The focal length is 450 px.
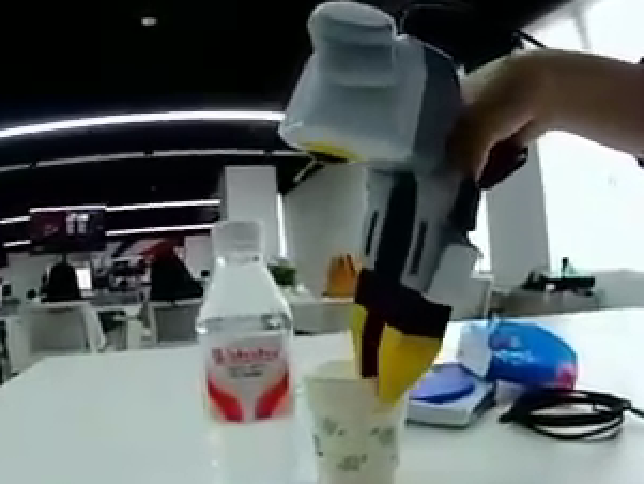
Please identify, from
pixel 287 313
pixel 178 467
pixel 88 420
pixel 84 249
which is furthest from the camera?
pixel 84 249

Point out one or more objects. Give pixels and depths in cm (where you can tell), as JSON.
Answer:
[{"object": "blue packet", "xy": [523, 352], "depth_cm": 49.3}, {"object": "water bottle", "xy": [251, 373]}, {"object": "paper cup", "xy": [356, 433], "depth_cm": 25.2}, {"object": "black cable", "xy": [574, 416]}]

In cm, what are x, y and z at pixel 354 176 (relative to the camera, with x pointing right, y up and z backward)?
(36.6, 73.9, -509.4)

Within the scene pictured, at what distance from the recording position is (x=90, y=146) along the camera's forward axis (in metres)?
4.663

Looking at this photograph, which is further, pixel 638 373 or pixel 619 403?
pixel 638 373

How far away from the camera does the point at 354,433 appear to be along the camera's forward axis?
0.252m

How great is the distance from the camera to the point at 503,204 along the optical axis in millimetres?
3272

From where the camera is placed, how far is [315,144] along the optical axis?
0.223 metres

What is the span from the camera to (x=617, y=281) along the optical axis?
7.438 ft

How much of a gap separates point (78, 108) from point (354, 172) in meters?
2.978

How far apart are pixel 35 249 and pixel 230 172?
2.534m

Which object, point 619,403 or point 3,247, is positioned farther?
point 3,247

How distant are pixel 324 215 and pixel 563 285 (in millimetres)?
3260

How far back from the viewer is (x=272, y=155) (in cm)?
541.9

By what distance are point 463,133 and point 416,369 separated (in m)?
0.129

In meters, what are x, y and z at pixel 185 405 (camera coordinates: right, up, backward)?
(-0.167, -0.198, -0.513)

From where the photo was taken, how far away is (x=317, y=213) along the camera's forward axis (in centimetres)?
527.9

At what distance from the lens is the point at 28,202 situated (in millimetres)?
4832
